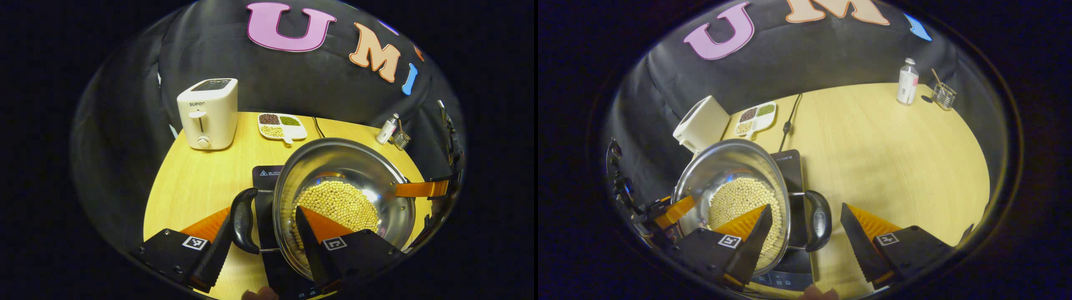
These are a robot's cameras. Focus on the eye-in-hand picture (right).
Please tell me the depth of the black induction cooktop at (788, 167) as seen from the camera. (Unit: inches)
Somewhere near 9.9 inches.

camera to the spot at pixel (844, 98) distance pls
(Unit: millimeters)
The spot at pixel (844, 98) sits about 416 millimeters away.

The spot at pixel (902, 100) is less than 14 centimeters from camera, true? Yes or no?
no

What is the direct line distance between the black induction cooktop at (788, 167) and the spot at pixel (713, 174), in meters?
Close to 0.171 meters.

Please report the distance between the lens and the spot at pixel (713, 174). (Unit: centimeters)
Somewhere near 24.3 centimeters.

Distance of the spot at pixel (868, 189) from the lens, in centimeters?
The camera is 24.3 centimeters from the spot at pixel (868, 189).

